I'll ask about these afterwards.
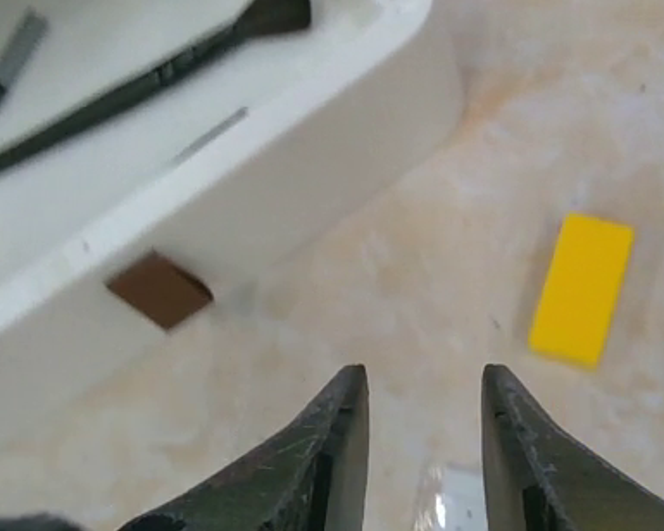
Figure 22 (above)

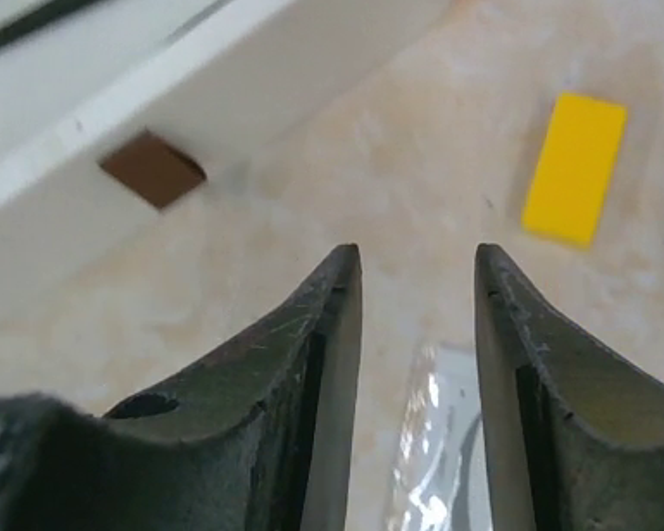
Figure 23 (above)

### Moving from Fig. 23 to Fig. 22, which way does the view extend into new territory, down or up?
Up

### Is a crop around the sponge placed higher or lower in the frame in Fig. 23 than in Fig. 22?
Higher

